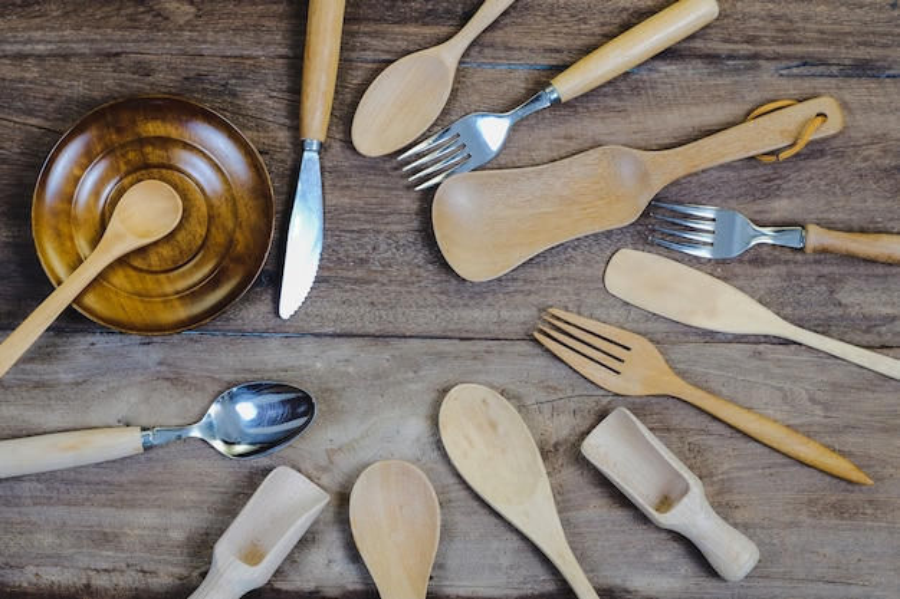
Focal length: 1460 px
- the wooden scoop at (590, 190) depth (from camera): 797 mm
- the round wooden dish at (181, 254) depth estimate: 782 mm
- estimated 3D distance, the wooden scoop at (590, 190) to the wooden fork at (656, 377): 108 mm
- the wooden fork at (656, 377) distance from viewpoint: 792 mm
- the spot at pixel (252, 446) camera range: 786 mm
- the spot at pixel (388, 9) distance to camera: 808 mm
